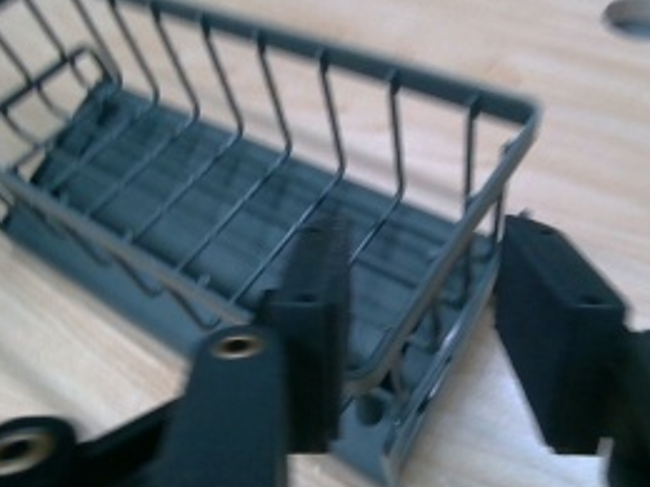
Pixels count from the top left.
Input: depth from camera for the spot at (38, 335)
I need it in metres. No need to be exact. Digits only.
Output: 0.26
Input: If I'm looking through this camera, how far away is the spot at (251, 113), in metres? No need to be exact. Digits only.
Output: 0.32
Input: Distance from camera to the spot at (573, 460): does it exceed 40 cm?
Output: no
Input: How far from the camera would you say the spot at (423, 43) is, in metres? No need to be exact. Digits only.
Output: 0.33
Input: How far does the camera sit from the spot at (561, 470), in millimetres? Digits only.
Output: 179
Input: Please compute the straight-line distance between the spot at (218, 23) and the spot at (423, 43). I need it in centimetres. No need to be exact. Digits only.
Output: 17
